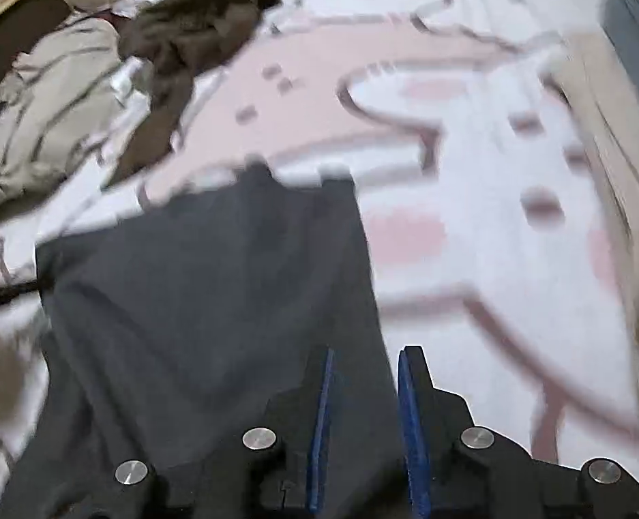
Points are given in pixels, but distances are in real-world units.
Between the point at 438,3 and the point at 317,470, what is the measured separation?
1.692 feet

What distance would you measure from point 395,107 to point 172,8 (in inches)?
17.21

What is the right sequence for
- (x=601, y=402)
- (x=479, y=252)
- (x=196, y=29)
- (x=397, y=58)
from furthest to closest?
(x=196, y=29) > (x=397, y=58) > (x=479, y=252) > (x=601, y=402)

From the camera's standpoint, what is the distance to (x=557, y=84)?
0.273 meters

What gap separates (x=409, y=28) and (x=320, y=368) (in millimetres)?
425

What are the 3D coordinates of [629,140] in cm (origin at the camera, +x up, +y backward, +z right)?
(5.7, -15.4, 14.6)

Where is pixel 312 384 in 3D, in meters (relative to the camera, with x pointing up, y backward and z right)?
(-0.031, -0.101, -0.002)

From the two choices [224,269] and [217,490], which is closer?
[217,490]

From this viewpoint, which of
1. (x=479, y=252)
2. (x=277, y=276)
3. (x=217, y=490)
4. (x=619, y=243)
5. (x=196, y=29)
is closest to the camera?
(x=217, y=490)

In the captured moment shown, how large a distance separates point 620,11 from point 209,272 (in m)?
0.313

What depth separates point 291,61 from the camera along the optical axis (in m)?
0.447

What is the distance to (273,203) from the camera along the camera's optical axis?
0.966ft

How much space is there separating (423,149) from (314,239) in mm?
102

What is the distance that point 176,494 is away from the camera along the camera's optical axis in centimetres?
6.9

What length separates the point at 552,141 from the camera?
9.57 inches

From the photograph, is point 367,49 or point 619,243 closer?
point 619,243

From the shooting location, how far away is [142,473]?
6.9 centimetres

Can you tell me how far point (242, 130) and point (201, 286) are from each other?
7.25 inches

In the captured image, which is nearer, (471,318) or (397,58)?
(471,318)

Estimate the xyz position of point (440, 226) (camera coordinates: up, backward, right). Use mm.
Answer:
(19, -236, 70)

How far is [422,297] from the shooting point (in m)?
0.213

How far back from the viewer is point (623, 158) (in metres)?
0.154

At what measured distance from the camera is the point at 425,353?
19.3 cm
